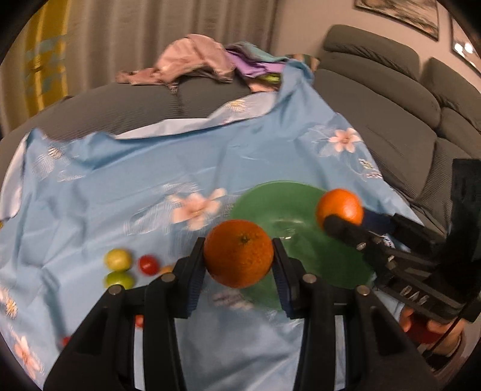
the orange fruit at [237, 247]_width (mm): 38
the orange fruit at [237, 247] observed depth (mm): 90
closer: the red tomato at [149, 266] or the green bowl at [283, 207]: red tomato
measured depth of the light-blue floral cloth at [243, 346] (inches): 6
